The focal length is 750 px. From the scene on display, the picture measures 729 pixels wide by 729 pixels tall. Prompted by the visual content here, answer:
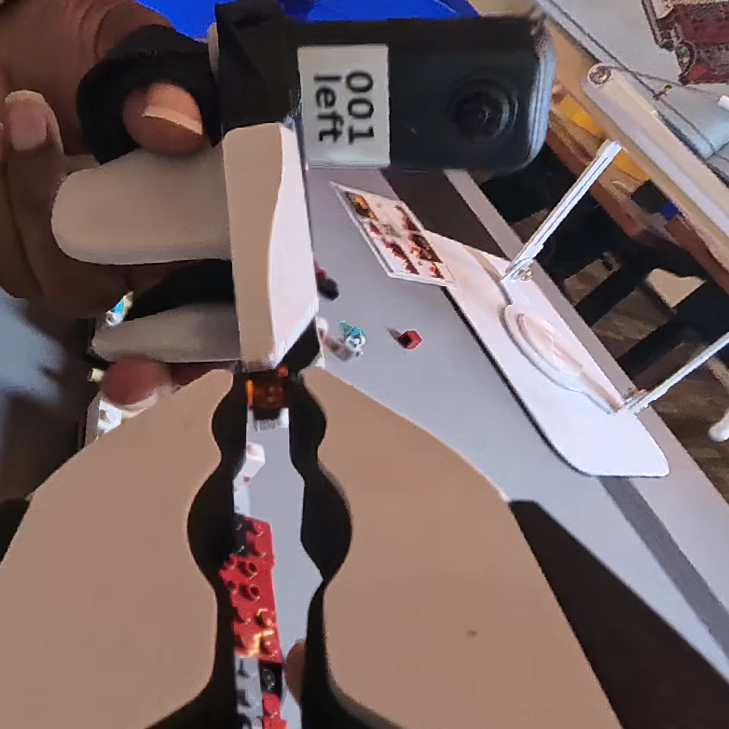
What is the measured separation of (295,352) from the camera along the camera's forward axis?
157mm

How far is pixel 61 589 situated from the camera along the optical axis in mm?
77

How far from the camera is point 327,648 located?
0.073 m

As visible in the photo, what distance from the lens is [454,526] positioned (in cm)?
9.2

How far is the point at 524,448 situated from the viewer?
0.465 m

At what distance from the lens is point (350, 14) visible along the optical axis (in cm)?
70.0

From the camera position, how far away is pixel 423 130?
0.259 metres
